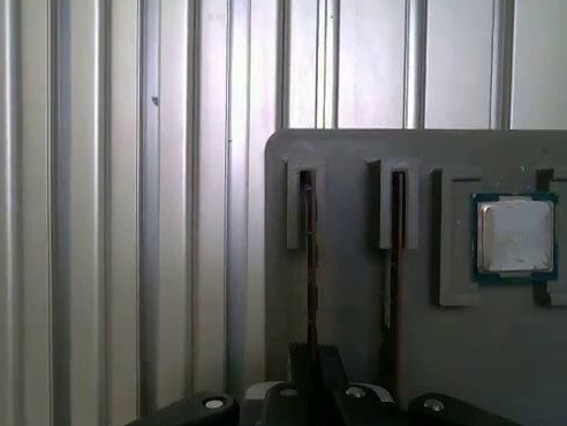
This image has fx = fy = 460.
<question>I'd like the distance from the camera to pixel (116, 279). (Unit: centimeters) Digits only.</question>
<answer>20.3</answer>
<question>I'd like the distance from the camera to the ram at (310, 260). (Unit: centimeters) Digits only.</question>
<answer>19.1</answer>
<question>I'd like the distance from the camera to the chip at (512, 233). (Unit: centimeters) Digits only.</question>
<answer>18.8</answer>
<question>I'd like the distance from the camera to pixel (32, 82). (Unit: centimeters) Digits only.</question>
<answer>20.0</answer>
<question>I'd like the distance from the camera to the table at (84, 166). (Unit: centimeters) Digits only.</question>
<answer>20.1</answer>
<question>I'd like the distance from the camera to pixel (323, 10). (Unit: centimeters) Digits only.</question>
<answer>20.2</answer>
